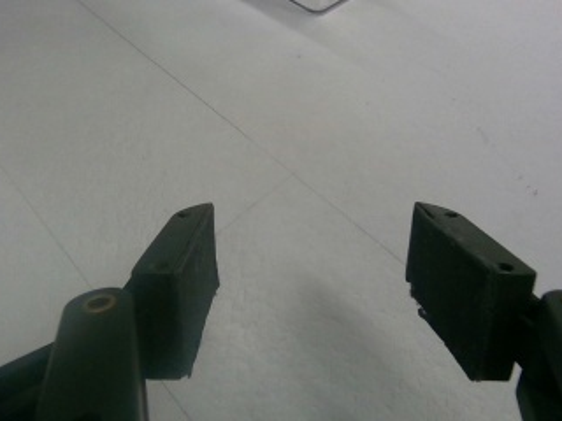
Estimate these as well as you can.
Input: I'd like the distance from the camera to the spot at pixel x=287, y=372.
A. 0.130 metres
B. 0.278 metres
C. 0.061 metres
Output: A
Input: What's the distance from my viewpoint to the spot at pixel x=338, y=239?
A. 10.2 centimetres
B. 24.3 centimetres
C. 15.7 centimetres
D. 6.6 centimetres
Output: C
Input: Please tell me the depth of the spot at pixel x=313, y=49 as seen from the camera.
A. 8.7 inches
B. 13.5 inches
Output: A
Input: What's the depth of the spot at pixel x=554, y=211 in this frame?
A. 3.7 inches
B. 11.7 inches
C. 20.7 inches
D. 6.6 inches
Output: D
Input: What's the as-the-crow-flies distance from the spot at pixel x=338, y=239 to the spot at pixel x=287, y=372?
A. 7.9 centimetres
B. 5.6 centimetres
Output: B
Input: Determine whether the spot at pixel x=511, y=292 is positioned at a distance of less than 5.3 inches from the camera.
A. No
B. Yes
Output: B
